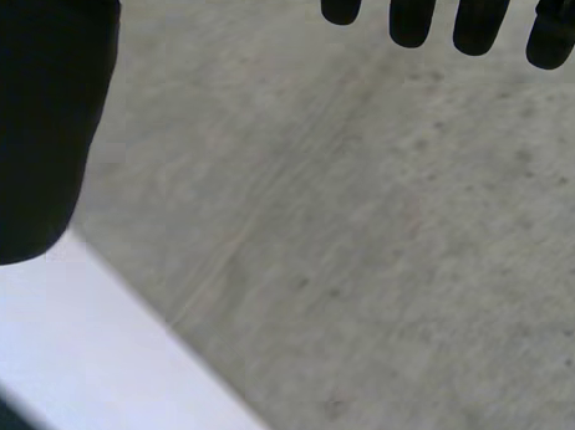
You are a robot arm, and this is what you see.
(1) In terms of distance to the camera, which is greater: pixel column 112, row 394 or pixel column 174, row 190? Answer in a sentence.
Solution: I think pixel column 174, row 190.
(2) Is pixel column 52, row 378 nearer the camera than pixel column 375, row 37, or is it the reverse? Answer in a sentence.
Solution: Pretty sure it's pixel column 52, row 378.
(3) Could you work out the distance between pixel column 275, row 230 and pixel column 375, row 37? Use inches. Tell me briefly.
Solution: approx 9.9 in
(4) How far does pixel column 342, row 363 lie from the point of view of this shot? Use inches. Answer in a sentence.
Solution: I'd say 20.8 in.
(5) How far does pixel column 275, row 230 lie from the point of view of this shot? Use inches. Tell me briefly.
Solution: 22.6 in from the camera.
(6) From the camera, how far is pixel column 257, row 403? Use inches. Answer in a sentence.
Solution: Pixel column 257, row 403 sits about 21.9 in away.
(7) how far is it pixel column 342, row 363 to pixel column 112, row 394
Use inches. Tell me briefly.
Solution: Somewhere around 9.1 in.
